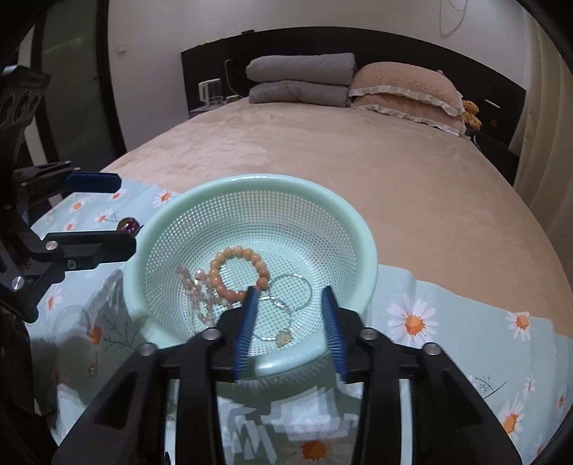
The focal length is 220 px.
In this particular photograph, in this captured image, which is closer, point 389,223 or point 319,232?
point 319,232

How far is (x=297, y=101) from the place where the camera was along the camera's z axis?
1.091 metres

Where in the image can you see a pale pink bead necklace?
(195,290)

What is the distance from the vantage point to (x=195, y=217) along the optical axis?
231 millimetres

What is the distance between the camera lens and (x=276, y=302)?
0.688 ft

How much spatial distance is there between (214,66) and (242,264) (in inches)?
81.17

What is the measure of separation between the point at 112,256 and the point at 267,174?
18.9 cm

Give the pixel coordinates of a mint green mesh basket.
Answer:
(362, 229)

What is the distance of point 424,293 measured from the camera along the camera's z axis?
196 mm

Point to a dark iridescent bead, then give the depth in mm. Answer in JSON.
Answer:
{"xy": [129, 225], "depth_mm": 286}

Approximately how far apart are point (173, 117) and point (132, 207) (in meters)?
2.000

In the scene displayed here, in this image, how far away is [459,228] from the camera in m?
0.277

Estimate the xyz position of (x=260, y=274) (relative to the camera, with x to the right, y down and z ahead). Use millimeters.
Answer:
(-25, 38, 226)

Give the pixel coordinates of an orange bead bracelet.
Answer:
(229, 256)

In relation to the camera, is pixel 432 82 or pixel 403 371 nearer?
pixel 403 371

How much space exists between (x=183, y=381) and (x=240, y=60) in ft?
6.622

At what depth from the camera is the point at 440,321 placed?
171 mm

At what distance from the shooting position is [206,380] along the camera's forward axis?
0.173 feet

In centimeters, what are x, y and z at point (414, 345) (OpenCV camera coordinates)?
(11.9, 9.8, 15.9)

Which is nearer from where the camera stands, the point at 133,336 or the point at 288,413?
the point at 288,413

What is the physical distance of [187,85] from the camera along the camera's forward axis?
167.6 centimetres
